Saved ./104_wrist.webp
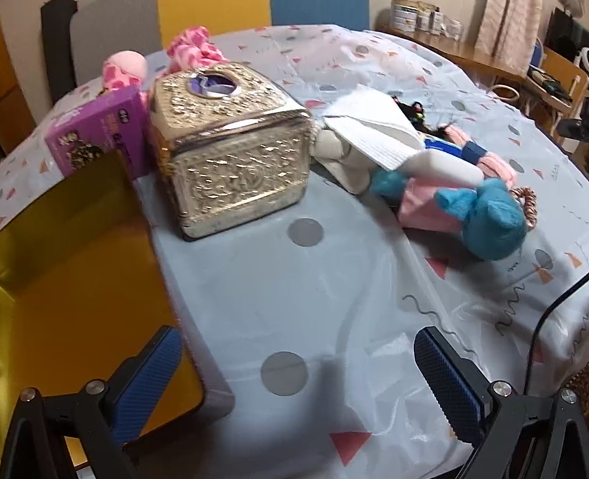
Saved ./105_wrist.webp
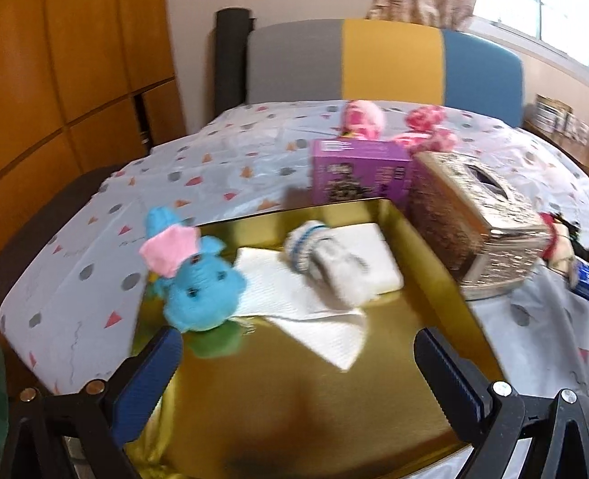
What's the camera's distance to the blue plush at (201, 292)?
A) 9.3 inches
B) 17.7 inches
A

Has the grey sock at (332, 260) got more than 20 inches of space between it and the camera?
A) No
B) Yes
A

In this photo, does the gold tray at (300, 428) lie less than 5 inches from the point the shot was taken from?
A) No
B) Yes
A

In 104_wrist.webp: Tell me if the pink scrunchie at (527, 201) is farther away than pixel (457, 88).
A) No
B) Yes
A

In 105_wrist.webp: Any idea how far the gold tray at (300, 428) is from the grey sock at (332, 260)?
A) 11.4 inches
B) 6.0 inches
B

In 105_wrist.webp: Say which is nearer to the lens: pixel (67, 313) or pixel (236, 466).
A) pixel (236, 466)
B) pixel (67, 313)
A

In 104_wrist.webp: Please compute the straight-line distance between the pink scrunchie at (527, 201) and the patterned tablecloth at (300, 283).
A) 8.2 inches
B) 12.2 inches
B

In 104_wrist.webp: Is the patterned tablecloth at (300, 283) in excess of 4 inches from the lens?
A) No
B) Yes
B

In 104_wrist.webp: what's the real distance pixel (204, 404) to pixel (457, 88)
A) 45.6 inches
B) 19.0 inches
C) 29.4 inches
C

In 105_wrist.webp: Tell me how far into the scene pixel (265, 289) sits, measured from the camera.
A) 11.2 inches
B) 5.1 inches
A

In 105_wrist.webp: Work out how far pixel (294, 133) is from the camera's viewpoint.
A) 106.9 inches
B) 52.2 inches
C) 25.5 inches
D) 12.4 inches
C

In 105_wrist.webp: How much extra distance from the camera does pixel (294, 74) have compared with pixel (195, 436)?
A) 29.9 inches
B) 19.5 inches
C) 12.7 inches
A

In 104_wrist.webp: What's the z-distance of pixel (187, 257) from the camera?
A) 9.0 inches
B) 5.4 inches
A

